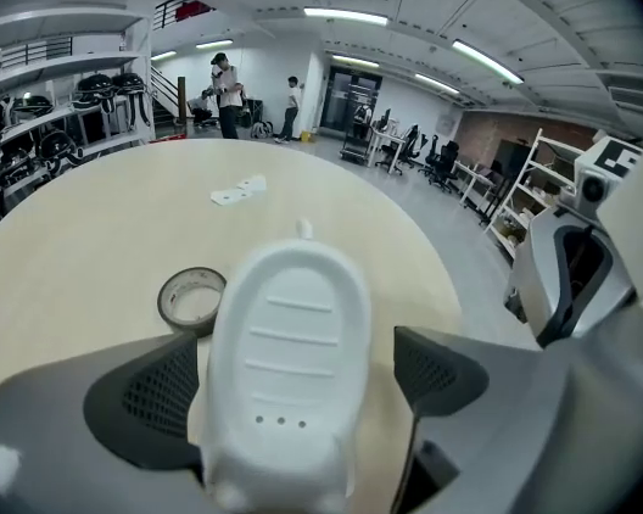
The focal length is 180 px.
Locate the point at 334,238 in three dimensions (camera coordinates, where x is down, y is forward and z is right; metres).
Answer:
(-0.027, 0.261, 0.018)

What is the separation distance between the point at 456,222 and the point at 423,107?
5395 millimetres

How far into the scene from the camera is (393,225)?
329mm

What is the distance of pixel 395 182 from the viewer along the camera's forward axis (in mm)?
3569

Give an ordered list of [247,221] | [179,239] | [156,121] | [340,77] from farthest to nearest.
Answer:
[340,77]
[156,121]
[247,221]
[179,239]

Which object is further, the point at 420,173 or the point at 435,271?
the point at 420,173

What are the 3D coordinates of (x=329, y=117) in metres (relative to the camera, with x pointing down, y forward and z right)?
(-5.283, 5.923, 0.409)

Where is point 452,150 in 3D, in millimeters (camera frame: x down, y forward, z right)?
(-2626, 3780, 3395)

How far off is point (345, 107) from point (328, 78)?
1278 mm

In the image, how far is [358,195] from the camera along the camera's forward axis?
1.286 ft

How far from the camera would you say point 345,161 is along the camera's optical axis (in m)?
3.834

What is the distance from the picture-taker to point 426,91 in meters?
4.716

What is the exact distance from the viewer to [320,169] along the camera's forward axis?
0.471m

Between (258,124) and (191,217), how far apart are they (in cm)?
536.8

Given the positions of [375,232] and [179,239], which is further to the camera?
[375,232]

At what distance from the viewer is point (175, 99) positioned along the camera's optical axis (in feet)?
10.699

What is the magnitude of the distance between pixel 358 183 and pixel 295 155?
243 mm

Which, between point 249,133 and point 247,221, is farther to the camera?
point 249,133

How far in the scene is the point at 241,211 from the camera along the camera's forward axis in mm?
261

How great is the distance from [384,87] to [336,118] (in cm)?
212.3

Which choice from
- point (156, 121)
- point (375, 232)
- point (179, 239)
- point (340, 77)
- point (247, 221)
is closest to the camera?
point (179, 239)

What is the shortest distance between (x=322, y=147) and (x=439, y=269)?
4974 mm

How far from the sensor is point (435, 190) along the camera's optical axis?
13.055 ft
